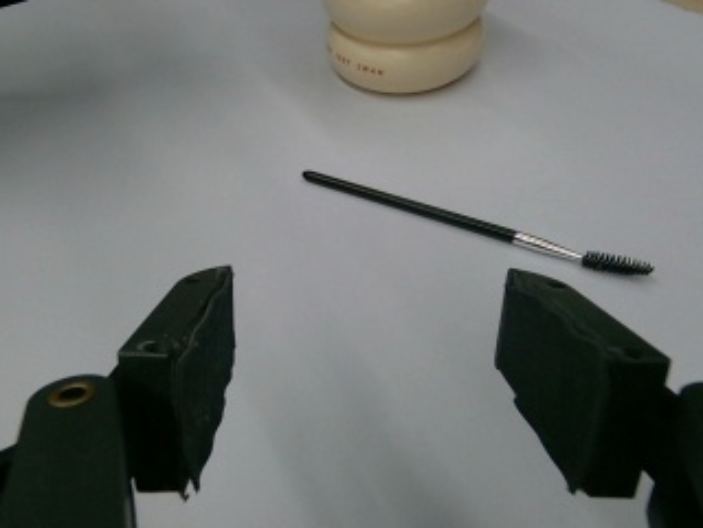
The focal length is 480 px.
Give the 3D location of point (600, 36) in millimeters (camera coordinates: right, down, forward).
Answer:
(172, -158, 341)

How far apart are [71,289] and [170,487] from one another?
191 mm

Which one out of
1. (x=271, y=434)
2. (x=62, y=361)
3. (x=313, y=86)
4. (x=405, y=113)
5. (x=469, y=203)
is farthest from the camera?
(x=313, y=86)

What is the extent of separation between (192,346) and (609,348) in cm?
6.2

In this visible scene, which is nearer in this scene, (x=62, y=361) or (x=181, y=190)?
(x=62, y=361)

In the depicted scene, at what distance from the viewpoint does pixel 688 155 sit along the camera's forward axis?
25.9 cm

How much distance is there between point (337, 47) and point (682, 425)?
0.286 m

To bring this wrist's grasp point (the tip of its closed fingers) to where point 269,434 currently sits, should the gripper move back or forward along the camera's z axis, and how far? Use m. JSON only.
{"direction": "forward", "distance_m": 0.064}

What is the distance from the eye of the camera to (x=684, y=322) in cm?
19.7

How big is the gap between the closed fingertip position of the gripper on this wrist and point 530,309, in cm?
3.9

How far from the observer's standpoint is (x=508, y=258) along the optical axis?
0.223 metres

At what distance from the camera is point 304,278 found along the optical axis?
222 millimetres

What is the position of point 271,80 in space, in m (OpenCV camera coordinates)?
(-0.056, -0.129, 0.332)

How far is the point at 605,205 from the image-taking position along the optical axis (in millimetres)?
240

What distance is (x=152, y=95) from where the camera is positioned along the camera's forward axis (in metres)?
0.331

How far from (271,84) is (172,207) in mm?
125

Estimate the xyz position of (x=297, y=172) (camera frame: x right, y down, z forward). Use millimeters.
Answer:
(-31, -52, 269)

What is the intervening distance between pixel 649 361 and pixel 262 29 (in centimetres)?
39.0

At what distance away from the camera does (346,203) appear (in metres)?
0.251

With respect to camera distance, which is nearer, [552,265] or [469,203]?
[552,265]

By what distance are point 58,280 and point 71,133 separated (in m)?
0.133

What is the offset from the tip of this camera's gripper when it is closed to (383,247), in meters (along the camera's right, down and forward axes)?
(0.014, -0.014, 0.118)

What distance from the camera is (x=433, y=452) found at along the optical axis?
170mm

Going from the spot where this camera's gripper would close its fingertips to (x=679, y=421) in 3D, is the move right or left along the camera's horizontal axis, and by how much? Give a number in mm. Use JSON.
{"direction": "right", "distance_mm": 42}

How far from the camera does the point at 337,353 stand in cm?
19.7

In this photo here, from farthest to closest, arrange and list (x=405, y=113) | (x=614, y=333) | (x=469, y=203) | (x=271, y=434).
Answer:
1. (x=405, y=113)
2. (x=469, y=203)
3. (x=271, y=434)
4. (x=614, y=333)

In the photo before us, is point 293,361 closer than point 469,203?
Yes
